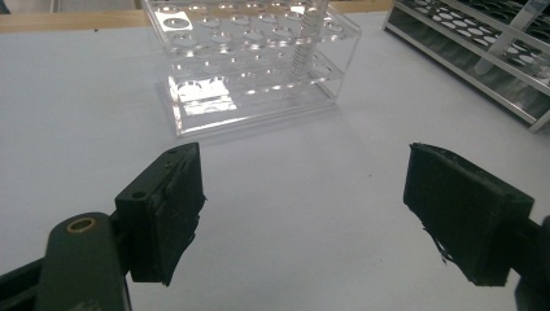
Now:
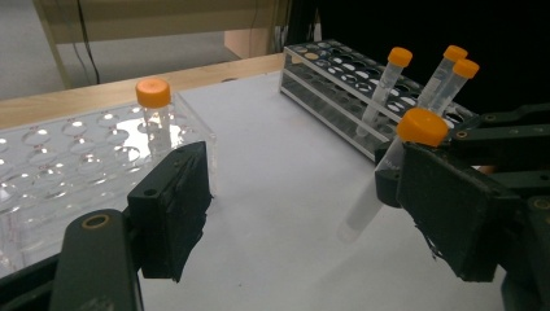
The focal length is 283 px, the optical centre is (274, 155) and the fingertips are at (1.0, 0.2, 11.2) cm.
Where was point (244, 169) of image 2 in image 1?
[359, 86]
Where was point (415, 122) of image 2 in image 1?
out of view
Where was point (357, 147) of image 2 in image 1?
[472, 82]
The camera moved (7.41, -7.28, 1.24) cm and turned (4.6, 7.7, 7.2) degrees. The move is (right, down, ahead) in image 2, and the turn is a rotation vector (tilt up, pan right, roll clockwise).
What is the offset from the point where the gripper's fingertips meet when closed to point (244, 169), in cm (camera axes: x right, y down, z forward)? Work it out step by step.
Same point in image 1: (359, 86)
Lens distortion: small
Without the rotation = (359, 86) rotated by (-4.6, -7.7, -7.2) degrees = (311, 104)
Parallax in x = 311 − 244 = 67 px
Pixels from centre = 311 − 274 = 37 px
Depth = (focal length × move right − pixels from centre × move ahead) / parallax = (283 × 7.41 − 37 × 1.24) / 67 = (2097.03 − 45.88) / 67 = 2051.15 / 67 = 30.6 cm
Right of the camera = (x − centre x) × depth / focal length = (244 − 274) × 30.6 / 283 = -3.2 cm
Down from the camera = (y − centre y) × depth / focal length = (169 − 155) × 30.6 / 283 = 1.5 cm
Offset = (right, down, depth) − fingertips = (-3.2, 1.5, 30.6) − (1.0, 0.2, 11.2) = (-4.2, 1.3, 19.4) cm
Between the fingers? no
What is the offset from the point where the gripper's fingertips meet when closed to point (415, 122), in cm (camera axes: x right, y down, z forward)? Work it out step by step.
Same point in image 1: out of view, so can't triangulate
Depth by eye ≈ 13.1 cm
Right of the camera = (x − centre x) × depth / focal length = (415 − 274) × 13.1 / 283 = 6.5 cm
Down from the camera = (y − centre y) × depth / focal length = (122 − 155) × 13.1 / 283 = -1.5 cm
Offset = (right, down, depth) − fingertips = (6.5, -1.5, 13.1) − (1.0, 0.2, 11.2) = (5.5, -1.7, 1.9) cm
Between the fingers? no
